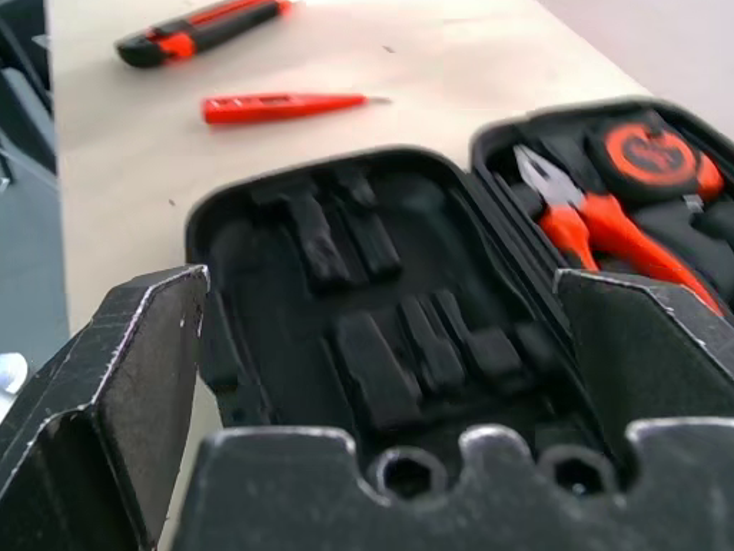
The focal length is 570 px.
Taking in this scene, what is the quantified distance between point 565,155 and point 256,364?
195 mm

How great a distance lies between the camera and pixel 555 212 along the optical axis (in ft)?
0.89

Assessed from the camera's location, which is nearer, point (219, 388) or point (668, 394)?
point (668, 394)

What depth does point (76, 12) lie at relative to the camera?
0.45 meters

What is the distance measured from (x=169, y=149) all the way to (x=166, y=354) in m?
0.29

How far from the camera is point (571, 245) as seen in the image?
25.8 cm

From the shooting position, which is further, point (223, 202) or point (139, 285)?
point (223, 202)

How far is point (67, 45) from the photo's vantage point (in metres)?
0.42

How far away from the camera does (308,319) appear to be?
25.1 cm

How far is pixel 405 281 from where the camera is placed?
261 mm

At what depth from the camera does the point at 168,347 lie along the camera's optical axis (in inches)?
3.10

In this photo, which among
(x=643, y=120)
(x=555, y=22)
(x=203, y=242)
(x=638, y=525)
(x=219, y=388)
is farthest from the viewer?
(x=555, y=22)

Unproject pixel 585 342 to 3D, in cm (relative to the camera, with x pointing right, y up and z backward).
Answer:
(3.6, -1.1, -9.5)

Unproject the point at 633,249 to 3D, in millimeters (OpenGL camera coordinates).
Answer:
(119, 12, -258)

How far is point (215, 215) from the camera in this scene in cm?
26.8

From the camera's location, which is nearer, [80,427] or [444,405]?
[80,427]

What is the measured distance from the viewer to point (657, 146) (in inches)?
11.83

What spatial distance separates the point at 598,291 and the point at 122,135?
13.11 inches

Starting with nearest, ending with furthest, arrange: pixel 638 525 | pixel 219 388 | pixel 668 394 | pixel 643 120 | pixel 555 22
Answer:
pixel 638 525 < pixel 668 394 < pixel 219 388 < pixel 643 120 < pixel 555 22

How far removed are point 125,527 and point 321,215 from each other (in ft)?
0.70

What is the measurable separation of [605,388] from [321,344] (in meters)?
0.16

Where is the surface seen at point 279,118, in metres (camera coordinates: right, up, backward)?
(-0.055, 0.100, -0.356)

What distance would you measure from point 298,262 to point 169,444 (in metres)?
0.20
